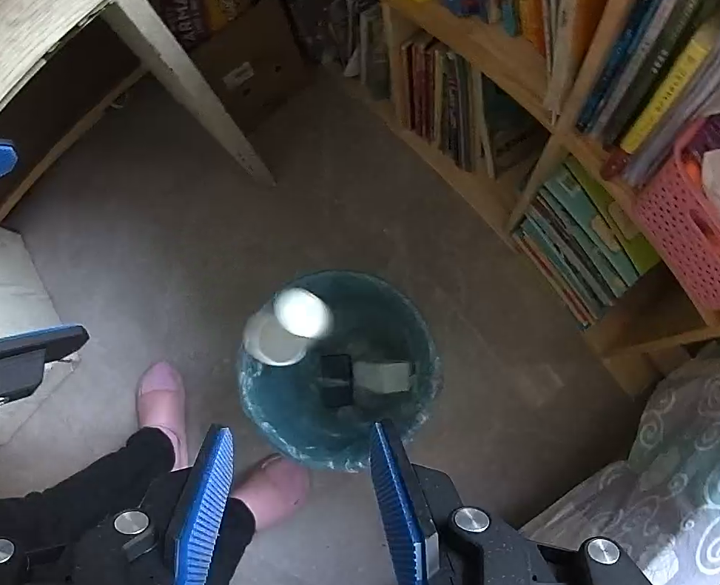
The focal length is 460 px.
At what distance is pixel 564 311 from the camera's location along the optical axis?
31.33 inches

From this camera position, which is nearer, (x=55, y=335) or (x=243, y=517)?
(x=55, y=335)

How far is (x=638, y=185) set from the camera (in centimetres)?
41.6

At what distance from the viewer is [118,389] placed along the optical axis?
2.742ft

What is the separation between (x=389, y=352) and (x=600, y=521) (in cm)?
41.3

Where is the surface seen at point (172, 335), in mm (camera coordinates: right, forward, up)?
(-374, 850, -84)

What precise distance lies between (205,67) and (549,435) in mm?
888

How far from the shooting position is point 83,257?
2.955 feet

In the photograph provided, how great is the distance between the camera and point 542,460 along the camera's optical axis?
0.746 m

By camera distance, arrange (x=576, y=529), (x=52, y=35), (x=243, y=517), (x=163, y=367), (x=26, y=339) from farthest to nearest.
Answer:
(x=163, y=367) → (x=243, y=517) → (x=576, y=529) → (x=52, y=35) → (x=26, y=339)

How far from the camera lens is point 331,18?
757 mm

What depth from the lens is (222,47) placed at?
0.669 m

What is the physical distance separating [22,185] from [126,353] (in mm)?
523

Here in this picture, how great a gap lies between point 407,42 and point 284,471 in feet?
2.427

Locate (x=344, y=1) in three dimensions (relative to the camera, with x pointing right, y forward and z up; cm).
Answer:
(-1.0, 68.0, 51.0)

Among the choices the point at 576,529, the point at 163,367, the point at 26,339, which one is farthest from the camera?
the point at 163,367

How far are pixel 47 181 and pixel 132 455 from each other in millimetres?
769

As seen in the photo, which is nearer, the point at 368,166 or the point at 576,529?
the point at 576,529

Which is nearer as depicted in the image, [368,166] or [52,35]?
[52,35]

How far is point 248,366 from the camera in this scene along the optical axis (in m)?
0.546

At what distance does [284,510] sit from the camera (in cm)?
73.8

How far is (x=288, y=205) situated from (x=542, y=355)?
0.562 metres

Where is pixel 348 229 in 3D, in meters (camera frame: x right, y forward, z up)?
(-0.020, 0.862, 0.119)
